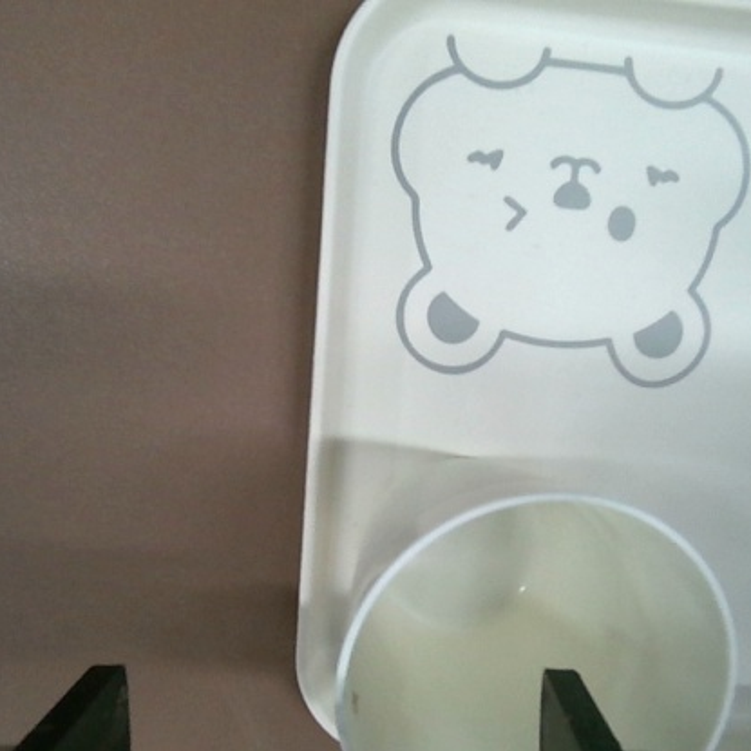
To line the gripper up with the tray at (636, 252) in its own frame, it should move 8.4 cm right and 11.3 cm up.
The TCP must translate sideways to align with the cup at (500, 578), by 4.7 cm right.
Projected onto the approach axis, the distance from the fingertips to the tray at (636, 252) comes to 4.7 cm.
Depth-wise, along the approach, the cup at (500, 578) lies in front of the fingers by 4.8 cm.
